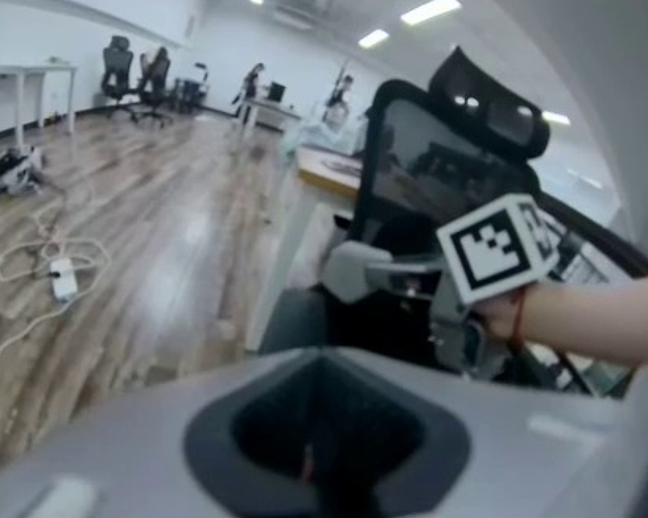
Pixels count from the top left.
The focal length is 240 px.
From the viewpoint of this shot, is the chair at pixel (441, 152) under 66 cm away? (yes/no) Yes
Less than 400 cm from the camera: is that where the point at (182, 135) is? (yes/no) Yes
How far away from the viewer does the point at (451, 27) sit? Roughly 251.3 cm.
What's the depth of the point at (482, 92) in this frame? 40.7 cm, roughly.
